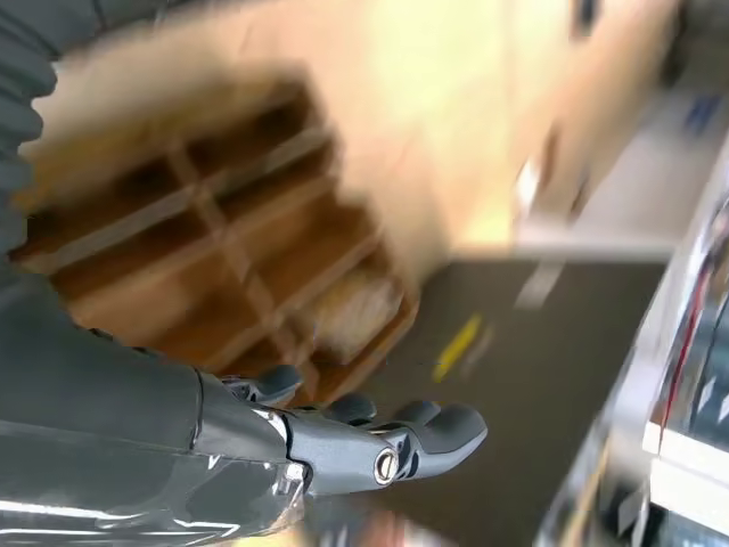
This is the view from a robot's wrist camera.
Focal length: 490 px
[request] Checking: how far is the surface at (453,495) from my camera right now?
[1] 93.5cm
[2] 56.2cm
[3] 33.8cm
[4] 20.3cm
[reply] 3
[request] Under 80cm from the camera, the surface at (539,458)?
[1] Yes
[2] No
[reply] 1
[request] Guess how far the surface at (501,464) is from the lens.
[1] 17.8cm
[2] 34.7cm
[3] 67.7cm
[4] 9.1cm
[reply] 2
[request] Does the surface at (472,467) lie farther from the camera than the surface at (411,390)?
[1] No
[2] Yes
[reply] 1
[request] Estimate the distance that separates the surface at (506,430) and the surface at (472,467).
[1] 6.4cm
[2] 4.3cm
[reply] 2
